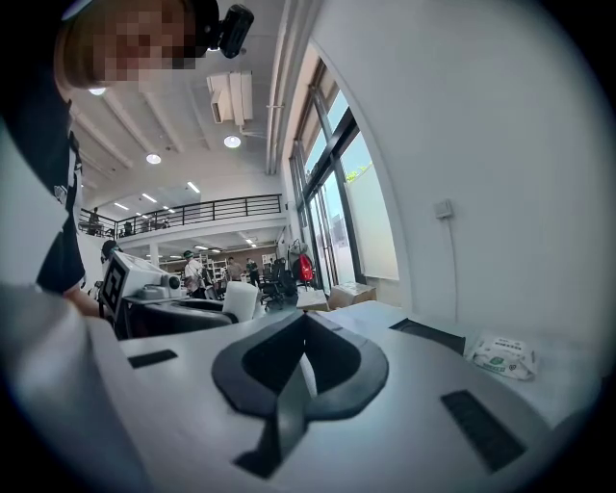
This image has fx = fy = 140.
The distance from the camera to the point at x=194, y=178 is 423 cm.
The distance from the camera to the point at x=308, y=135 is 328 cm.
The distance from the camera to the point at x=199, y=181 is 429 cm.
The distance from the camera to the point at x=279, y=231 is 531 cm.
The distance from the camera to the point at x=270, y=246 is 572 cm.
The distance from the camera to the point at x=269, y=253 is 573 cm.
